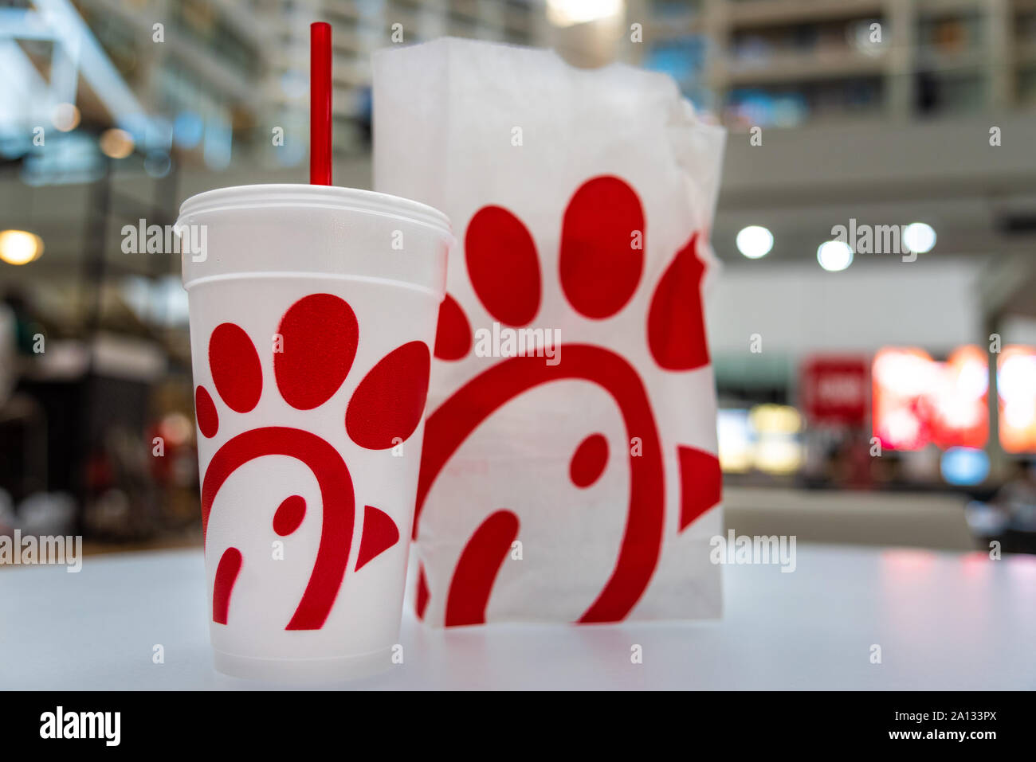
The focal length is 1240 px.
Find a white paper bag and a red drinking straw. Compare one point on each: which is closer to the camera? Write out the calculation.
White paper bag: pixel (577, 328), depth ≈ 54.5 cm
Red drinking straw: pixel (320, 103), depth ≈ 45.6 cm
Depths: 45.6 < 54.5
Closer: red drinking straw
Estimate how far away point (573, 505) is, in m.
0.542
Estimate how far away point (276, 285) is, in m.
0.428
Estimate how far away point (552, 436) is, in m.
0.540
